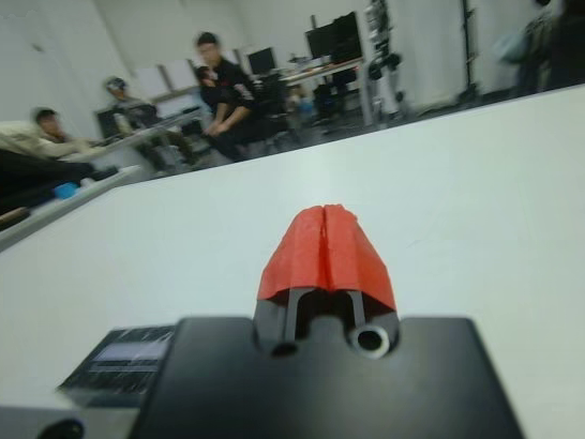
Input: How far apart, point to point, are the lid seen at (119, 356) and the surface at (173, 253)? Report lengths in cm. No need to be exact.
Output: Straight line: 20 cm.
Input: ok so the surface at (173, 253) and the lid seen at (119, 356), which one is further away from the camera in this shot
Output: The surface at (173, 253).
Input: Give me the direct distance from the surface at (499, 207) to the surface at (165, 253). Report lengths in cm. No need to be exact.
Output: Straight line: 39 cm.
